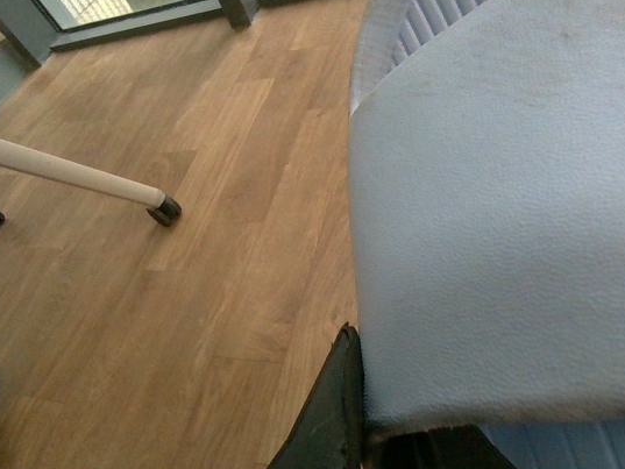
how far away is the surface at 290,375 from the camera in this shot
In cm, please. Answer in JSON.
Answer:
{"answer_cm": 56.7}
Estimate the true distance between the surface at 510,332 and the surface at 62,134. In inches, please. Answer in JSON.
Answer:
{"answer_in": 54.4}
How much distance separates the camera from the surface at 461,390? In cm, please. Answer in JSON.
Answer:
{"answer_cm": 6.2}
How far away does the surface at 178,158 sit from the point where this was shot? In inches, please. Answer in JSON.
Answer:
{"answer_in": 38.1}
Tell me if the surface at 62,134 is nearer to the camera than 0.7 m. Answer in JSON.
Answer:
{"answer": false}
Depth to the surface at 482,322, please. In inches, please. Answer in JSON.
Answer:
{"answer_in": 2.4}
